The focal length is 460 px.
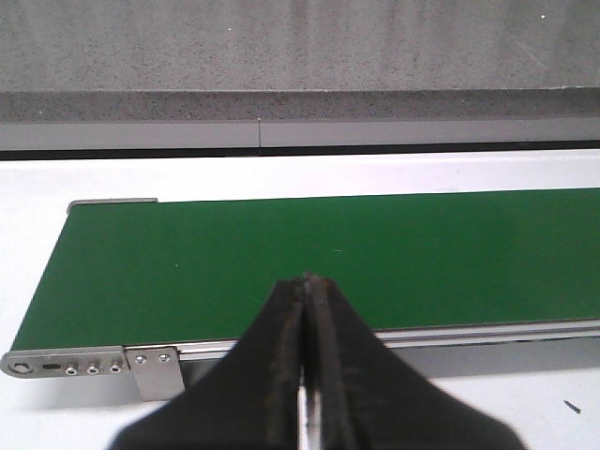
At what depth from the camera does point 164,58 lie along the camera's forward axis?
0.594 m

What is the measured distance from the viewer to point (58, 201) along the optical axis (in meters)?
0.522

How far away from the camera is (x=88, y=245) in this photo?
38.3 centimetres

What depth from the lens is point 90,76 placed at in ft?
1.800

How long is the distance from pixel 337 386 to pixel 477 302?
0.314m

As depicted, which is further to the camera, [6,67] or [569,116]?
[569,116]

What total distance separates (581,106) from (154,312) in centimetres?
56.7

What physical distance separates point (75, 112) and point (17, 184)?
108mm

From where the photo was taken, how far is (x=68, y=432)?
33.5 cm

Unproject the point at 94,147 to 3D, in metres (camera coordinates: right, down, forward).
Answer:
(-0.262, -0.072, 0.586)

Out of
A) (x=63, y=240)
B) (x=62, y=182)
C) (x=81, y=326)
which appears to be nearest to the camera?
(x=81, y=326)

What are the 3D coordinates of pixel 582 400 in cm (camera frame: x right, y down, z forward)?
(22.2, 15.5, 36.5)

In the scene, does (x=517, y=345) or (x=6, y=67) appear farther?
(x=6, y=67)

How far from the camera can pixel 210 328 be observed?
32.7cm

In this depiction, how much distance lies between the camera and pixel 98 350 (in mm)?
311

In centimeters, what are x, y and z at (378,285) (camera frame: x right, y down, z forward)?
(6.1, 6.4, 36.1)

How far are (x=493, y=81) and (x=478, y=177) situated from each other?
121mm

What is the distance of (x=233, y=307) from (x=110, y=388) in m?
0.122

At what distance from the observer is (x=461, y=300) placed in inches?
13.89

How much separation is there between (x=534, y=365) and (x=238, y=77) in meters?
0.433

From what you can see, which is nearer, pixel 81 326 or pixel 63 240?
pixel 81 326

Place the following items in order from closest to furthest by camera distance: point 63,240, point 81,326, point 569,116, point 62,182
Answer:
point 81,326
point 63,240
point 62,182
point 569,116

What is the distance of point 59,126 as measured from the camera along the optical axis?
55.8cm
